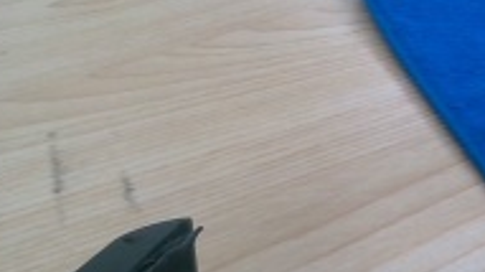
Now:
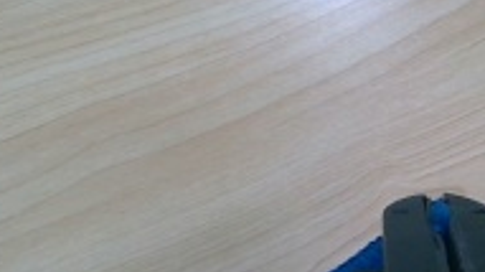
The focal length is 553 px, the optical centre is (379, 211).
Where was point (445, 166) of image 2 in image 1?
out of view
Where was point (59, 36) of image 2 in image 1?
out of view
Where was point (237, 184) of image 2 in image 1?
out of view
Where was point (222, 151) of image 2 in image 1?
out of view
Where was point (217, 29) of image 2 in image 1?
out of view
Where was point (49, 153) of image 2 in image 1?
out of view
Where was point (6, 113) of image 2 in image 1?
out of view
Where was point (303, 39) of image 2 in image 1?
out of view
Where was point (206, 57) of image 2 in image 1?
out of view
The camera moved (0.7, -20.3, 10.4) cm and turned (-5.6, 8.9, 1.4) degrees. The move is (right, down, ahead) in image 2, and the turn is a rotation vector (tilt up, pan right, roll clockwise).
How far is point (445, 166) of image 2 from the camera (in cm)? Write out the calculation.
Match in image 1: out of view, so can't triangulate
Depth ≈ 19.4 cm
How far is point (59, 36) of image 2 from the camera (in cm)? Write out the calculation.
Match in image 1: out of view, so can't triangulate
Depth ≈ 20.3 cm
